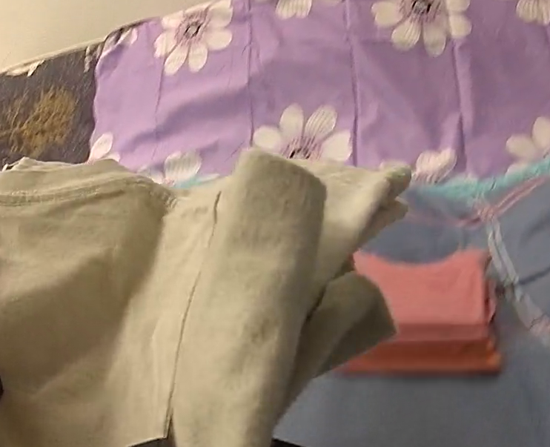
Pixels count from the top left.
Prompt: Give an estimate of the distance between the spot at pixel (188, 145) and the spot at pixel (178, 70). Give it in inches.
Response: I get 8.7 inches.

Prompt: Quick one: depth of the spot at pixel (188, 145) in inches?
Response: The depth is 44.0 inches.

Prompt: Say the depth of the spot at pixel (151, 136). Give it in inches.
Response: Approximately 45.3 inches.

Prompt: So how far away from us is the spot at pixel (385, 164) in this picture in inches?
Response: Its depth is about 38.7 inches.

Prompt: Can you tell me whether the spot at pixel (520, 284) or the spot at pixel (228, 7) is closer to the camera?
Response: The closer one is the spot at pixel (520, 284).

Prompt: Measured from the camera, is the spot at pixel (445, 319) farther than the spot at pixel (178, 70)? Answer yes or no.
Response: No

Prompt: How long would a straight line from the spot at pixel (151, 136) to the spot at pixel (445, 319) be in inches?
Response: Looks like 38.4 inches.

